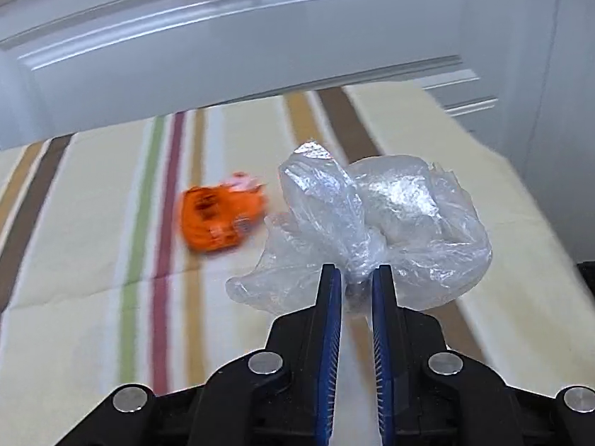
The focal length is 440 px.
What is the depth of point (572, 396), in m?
0.064
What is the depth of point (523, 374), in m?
0.190
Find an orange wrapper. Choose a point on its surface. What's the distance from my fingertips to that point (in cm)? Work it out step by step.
Where the fingertips would meet: at (358, 287), depth: about 13.1 cm
Orange wrapper: at (216, 221), depth: about 24.9 cm
Ahead = object depth - fingertip depth = 24.9 - 13.1 = 11.8 cm
Right of the fingertips: about -8.5 cm
Down from the fingertips: about -0.6 cm
Total distance = sqrt(ahead^2 + right^2 + down^2) = sqrt(11.8^2 + (-8.5)^2 + (-0.6)^2) = 14.6 cm
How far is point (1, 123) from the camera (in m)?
0.422
